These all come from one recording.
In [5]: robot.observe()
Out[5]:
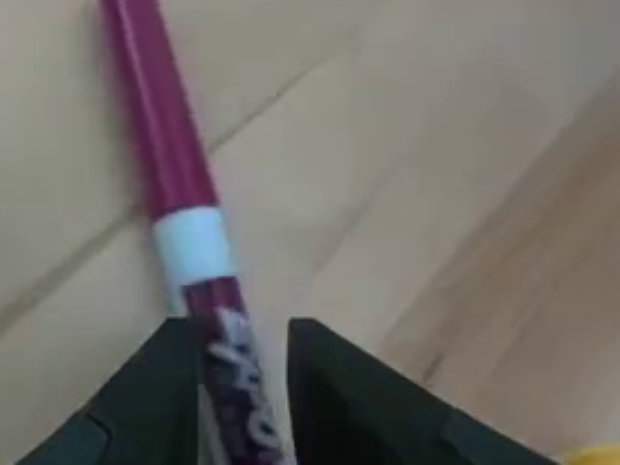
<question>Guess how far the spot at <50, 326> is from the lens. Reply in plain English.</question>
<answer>The spot at <50, 326> is at a depth of 11.0 cm.</answer>
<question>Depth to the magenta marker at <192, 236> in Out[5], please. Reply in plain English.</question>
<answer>From where the picture was taken, the magenta marker at <192, 236> in Out[5] is about 11.4 cm away.</answer>
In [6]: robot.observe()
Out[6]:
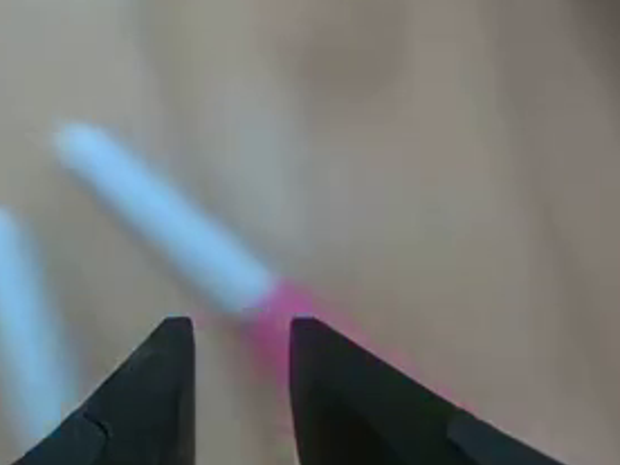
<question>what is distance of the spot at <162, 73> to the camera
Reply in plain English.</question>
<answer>The estimated depth of the spot at <162, 73> from the camera is 15.0 cm.</answer>
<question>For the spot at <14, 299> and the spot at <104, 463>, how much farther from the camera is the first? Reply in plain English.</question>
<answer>Seen from the camera, the spot at <14, 299> lies further off than the spot at <104, 463> by about 7.5 cm.</answer>
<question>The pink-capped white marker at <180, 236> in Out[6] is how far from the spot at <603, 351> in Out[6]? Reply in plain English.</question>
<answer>The spot at <603, 351> in Out[6] and the pink-capped white marker at <180, 236> in Out[6] sit about 8.9 cm from each other.</answer>
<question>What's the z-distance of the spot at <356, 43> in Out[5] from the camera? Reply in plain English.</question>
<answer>The spot at <356, 43> in Out[5] sits 14.9 cm from the camera.</answer>
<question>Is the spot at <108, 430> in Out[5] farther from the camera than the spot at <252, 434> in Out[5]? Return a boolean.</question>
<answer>False</answer>
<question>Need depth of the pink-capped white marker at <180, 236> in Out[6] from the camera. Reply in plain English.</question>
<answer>The z-distance from the camera to the pink-capped white marker at <180, 236> in Out[6] is 14.3 cm.</answer>
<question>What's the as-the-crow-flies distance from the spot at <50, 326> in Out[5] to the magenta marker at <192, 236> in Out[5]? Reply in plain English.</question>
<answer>The distance separating the spot at <50, 326> in Out[5] and the magenta marker at <192, 236> in Out[5] is roughly 2.6 cm.</answer>
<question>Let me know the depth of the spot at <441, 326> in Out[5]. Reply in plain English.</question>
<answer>The distance between the lens and the spot at <441, 326> in Out[5] is 13.7 cm.</answer>
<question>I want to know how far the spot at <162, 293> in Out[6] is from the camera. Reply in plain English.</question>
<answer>The spot at <162, 293> in Out[6] sits 14.4 cm from the camera.</answer>
